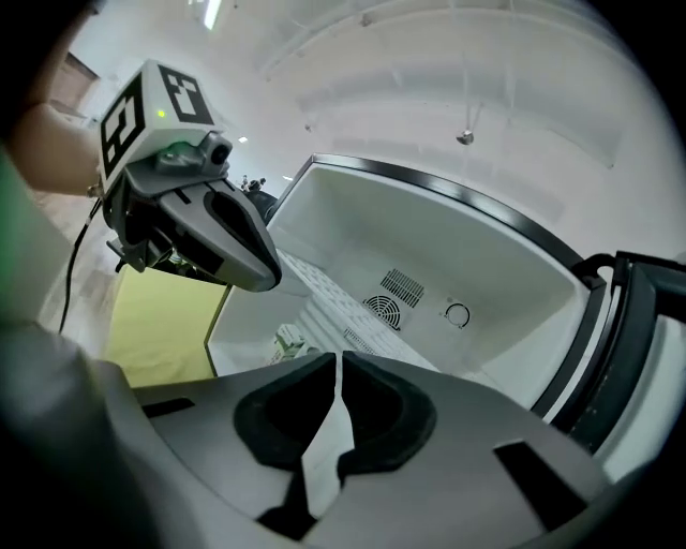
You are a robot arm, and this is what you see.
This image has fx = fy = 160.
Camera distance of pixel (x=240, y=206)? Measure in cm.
Approximately 13.2 cm.
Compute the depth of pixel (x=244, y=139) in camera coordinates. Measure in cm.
Estimated at 271.3 cm.
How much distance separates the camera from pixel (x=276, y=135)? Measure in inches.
Somewhere near 109.0 in.
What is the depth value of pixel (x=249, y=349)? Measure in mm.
Pixel (x=249, y=349) sits about 320 mm away.
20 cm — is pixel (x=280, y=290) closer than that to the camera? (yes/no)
No.
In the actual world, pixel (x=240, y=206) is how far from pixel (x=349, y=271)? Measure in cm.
Close to 29.2 cm.
